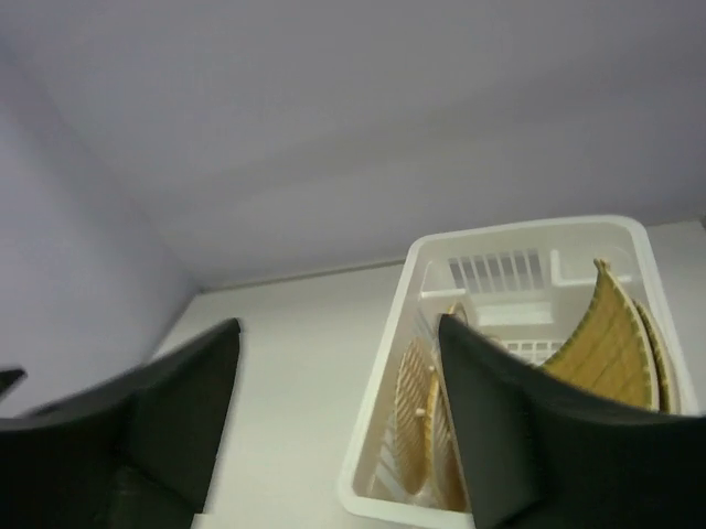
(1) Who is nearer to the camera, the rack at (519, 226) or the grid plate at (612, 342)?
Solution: grid plate
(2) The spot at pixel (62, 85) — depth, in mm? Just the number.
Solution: 853
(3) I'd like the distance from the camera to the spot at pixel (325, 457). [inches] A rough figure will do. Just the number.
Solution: 24
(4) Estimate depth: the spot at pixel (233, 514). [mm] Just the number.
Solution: 595
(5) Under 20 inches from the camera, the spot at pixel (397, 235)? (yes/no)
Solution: No
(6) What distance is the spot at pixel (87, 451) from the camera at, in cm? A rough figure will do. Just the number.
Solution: 6
